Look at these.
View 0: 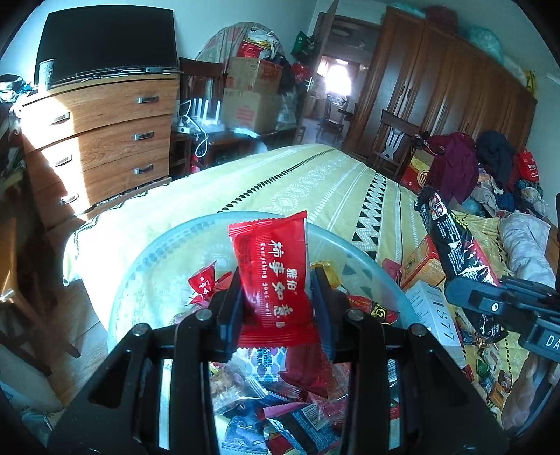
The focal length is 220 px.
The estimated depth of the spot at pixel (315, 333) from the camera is 9.4 cm.
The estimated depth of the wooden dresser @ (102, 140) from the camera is 62.9 cm.
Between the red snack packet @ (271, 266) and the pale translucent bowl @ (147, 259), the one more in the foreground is the red snack packet.
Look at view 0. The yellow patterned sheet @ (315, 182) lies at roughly 76.7 cm from the camera.
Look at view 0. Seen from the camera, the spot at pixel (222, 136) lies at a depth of 129.7 cm.
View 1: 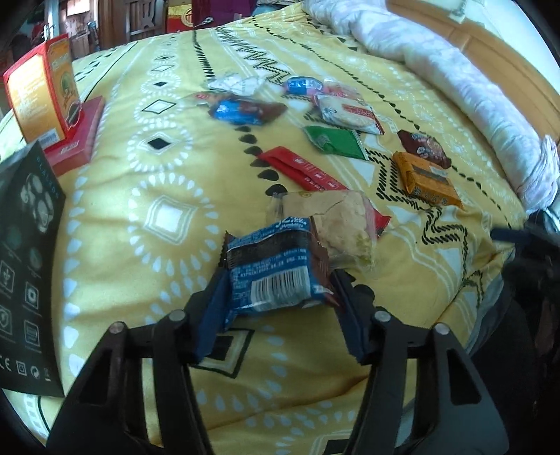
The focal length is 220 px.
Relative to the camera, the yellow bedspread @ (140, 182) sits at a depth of 15.8 cm.
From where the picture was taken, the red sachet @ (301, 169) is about 19.4 cm away.
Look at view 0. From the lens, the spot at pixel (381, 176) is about 117.4 cm away.
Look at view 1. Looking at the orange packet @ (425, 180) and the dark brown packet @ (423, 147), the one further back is the dark brown packet.
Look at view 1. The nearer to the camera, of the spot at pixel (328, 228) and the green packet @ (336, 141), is the spot at pixel (328, 228).
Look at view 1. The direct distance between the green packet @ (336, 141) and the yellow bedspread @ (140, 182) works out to 20.4 cm.
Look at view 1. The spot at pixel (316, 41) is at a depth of 58.9 cm.
